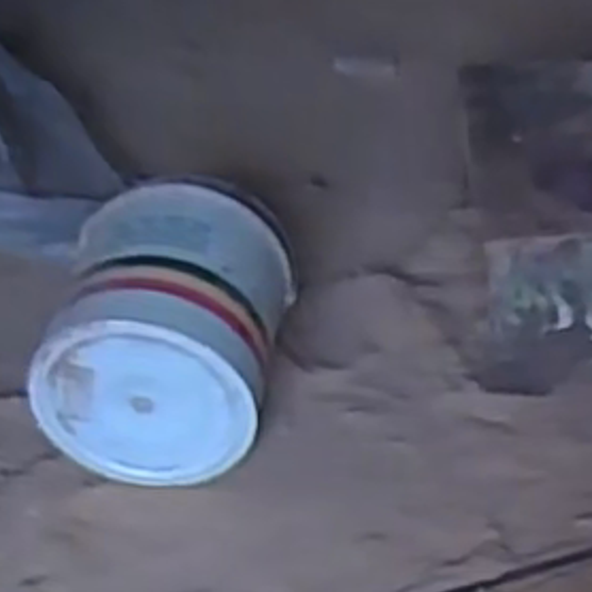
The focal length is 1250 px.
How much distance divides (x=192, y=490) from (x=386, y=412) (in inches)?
7.35

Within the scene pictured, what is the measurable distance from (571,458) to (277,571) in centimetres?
26.0

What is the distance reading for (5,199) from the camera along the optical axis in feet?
3.967

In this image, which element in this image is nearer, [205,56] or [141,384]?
[141,384]

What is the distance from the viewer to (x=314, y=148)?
4.533ft

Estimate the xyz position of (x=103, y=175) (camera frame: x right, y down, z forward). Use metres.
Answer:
(-0.197, -0.123, 1.327)

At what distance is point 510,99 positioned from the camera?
3.835 ft

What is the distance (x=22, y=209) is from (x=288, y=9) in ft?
1.932

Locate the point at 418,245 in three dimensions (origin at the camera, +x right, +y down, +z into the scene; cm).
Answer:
(12.4, -5.1, 126.5)

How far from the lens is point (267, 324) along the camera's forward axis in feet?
3.433

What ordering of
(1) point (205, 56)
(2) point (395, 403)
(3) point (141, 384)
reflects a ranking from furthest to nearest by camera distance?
(1) point (205, 56)
(2) point (395, 403)
(3) point (141, 384)

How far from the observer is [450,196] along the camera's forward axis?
130.5 cm

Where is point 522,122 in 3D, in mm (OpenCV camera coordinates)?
(205, -157, 1130)

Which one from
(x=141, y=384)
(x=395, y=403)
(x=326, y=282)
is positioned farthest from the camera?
(x=326, y=282)

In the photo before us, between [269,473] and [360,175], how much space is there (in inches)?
17.44

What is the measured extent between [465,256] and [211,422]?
1.222 feet

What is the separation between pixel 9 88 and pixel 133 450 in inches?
19.74

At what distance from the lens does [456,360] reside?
112.3cm

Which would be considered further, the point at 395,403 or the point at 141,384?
the point at 395,403

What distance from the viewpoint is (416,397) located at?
3.601 ft

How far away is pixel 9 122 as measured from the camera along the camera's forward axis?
4.331ft

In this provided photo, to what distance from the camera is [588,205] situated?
986 millimetres

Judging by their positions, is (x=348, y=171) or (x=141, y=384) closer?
(x=141, y=384)
